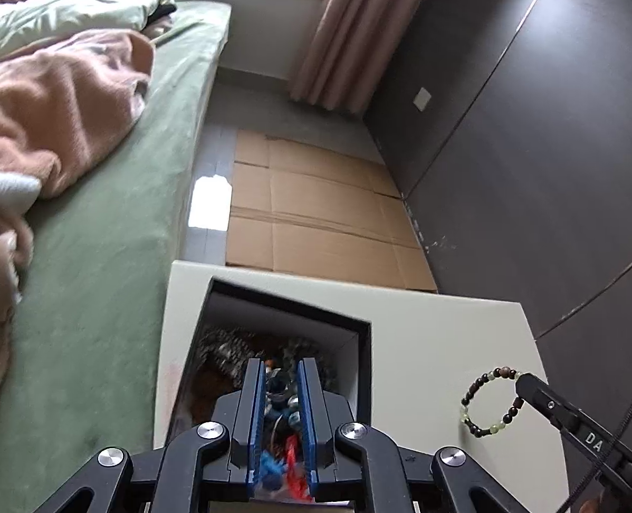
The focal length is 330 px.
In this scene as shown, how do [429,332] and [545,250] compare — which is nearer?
[429,332]

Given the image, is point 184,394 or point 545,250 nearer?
point 184,394

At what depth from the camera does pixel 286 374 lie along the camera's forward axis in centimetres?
18.3

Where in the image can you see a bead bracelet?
(490, 402)

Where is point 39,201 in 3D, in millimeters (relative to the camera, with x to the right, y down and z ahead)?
(-250, -58, 215)

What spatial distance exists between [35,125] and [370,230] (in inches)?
39.06

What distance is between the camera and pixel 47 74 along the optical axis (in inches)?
8.50

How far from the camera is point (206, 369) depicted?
18.1 cm

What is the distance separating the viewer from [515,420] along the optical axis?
0.27m

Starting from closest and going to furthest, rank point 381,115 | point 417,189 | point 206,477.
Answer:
point 206,477
point 417,189
point 381,115

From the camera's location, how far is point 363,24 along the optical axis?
1157 mm

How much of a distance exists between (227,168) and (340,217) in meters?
0.41

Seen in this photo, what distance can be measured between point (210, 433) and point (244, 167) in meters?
1.08

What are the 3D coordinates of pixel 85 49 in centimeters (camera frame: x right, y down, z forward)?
(-30.7, -30.5, 30.0)

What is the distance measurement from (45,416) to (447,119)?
50.89 inches

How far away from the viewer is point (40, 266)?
0.18 metres

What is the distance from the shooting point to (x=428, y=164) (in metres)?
1.16

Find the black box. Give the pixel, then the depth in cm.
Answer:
[360,339], 20.0 cm

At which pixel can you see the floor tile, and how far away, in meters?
[209, 202], 0.910 meters

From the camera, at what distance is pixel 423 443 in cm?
22.4
